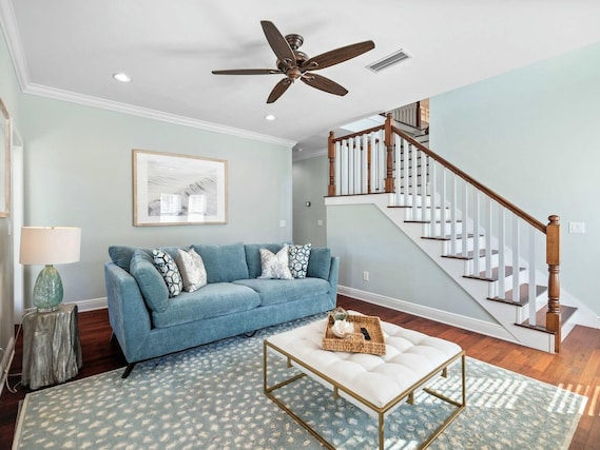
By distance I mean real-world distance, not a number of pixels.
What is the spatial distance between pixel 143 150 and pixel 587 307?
547 centimetres

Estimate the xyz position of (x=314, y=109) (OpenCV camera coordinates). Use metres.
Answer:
(0.19, -1.53, 3.91)

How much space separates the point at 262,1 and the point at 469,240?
340 cm

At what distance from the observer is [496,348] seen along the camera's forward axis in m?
2.70

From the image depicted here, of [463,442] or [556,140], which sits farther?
[556,140]

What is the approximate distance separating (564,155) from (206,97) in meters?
4.09

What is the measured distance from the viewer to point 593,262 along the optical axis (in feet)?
10.6

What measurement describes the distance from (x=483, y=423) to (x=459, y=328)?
1582mm

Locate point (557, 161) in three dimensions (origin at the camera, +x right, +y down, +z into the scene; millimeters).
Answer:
(2877, -709, 3463)

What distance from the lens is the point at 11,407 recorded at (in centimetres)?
170

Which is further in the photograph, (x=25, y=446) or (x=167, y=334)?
(x=167, y=334)

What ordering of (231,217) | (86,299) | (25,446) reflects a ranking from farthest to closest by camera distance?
1. (231,217)
2. (86,299)
3. (25,446)

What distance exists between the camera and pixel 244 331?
8.67ft

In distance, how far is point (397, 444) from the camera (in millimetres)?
1529

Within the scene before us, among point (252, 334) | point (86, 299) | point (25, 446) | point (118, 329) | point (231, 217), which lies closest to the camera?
point (25, 446)

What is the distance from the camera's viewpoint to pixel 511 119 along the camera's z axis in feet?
12.4

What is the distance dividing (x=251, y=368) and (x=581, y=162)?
12.9 feet

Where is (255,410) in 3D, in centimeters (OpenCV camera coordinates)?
(-27, 110, 173)

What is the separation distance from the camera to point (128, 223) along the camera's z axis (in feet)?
12.2

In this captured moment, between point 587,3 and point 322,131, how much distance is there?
3.26 meters

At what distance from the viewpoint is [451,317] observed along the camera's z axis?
3248 mm

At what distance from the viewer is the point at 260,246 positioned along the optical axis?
3558 millimetres

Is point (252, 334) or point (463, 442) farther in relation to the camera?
point (252, 334)
